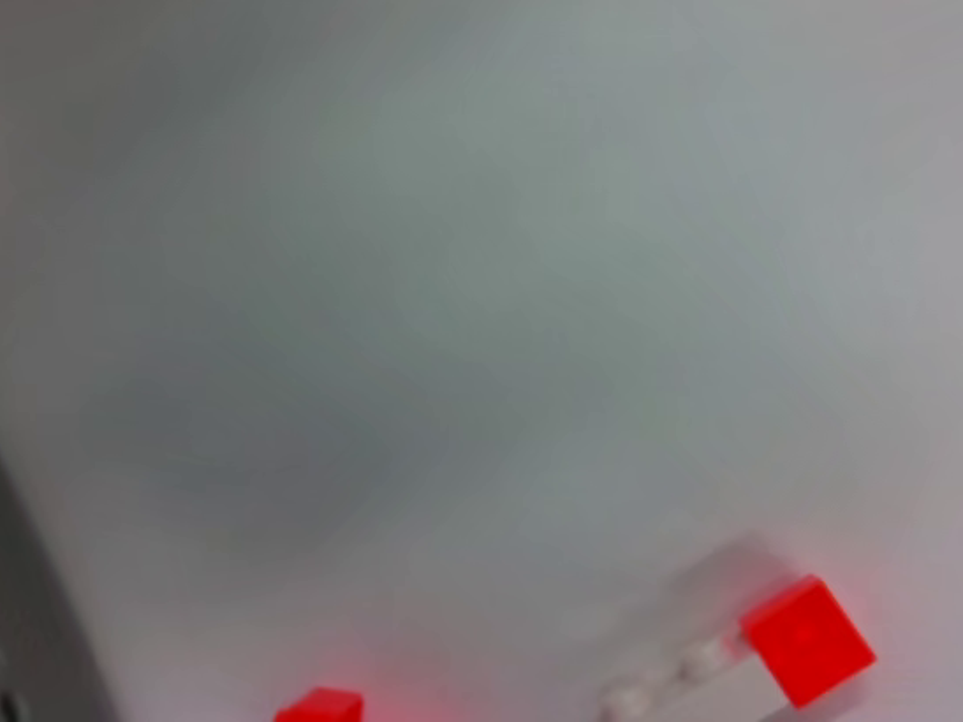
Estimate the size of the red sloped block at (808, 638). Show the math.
True size ≈ 1.5 cm
Edges: (768, 667), (843, 615)
Size in the image = √((843 − 768)² + (667 − 615)²) = 91 px
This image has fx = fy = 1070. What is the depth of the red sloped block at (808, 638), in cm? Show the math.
Depth = focal length × true size ÷ size in the image = 1070 × 1.5 ÷ 91 = 17.6 cm
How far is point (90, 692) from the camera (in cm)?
20.0
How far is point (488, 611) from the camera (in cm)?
20.0
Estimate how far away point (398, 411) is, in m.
0.207
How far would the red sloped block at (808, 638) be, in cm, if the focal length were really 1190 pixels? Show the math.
Depth = focal length × true size ÷ size in the image = 1190 × 1.5 ÷ 91 = 19.6 cm
